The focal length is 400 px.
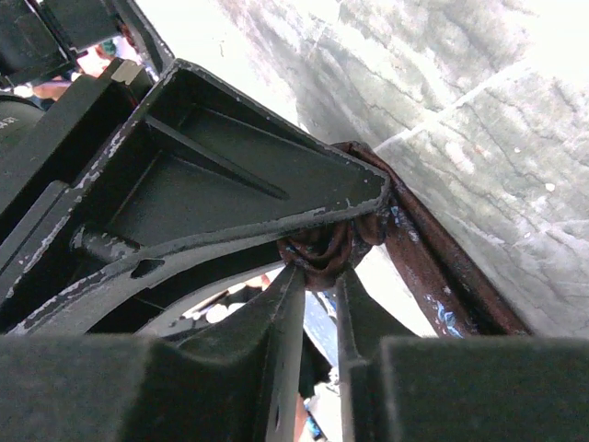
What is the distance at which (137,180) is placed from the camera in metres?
0.132

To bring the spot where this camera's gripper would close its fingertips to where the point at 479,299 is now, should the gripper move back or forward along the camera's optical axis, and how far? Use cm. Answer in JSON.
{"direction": "back", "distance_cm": 2.5}

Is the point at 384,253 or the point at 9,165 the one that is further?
the point at 384,253

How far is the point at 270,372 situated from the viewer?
0.070m

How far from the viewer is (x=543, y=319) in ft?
0.348

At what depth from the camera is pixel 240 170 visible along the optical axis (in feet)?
0.431

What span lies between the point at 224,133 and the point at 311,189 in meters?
0.037

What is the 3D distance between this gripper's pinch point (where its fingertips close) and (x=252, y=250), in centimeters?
2.8

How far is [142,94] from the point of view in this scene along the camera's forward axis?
0.450 feet

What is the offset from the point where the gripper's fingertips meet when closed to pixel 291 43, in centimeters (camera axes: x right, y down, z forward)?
(-1.1, -8.5, 0.1)

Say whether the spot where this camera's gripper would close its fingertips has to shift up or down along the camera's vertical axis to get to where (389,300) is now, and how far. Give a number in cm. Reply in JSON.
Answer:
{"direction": "down", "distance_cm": 2.7}

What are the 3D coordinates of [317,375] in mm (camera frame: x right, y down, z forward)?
(61, 388, 1005)

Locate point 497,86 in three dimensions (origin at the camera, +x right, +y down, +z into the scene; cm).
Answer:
(4.1, -2.8, 7.7)

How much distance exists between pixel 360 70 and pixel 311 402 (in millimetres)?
1069

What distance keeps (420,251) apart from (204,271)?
3.17 inches

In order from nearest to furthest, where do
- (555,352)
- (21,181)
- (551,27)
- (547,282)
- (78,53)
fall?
(555,352)
(551,27)
(547,282)
(21,181)
(78,53)

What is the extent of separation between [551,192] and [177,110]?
0.114 meters

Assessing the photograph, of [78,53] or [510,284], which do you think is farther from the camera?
[78,53]

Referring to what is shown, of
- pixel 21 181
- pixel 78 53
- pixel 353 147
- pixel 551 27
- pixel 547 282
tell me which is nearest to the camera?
pixel 551 27

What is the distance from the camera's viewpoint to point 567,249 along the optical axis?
84mm

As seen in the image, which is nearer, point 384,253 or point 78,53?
point 384,253

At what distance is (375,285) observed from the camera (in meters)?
0.229

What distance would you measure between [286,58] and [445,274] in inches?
4.10

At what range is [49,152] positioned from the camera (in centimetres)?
12.0

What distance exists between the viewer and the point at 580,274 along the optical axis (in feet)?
0.279

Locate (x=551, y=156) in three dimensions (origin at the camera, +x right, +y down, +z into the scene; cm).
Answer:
(5.2, -1.3, 7.5)
